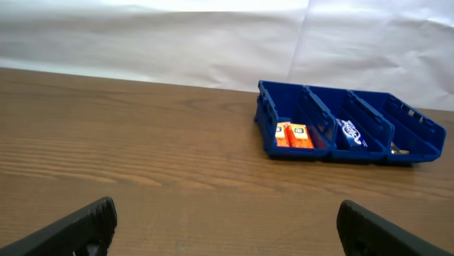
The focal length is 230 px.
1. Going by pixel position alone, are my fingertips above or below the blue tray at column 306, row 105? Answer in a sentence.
In the picture, the fingertips are below the blue tray at column 306, row 105.
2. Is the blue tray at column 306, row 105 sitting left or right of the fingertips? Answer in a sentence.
Measured against the claw, the blue tray at column 306, row 105 lies right.
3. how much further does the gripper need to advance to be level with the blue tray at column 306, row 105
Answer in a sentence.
Only counting the approach direction, the blue tray at column 306, row 105 is forward of the fingertip plane by 14.2 in.
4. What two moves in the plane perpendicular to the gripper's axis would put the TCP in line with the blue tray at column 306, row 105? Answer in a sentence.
To center the blue tray at column 306, row 105 on the tool axis, the gripper moves 5.6 in right and 3.4 in down.
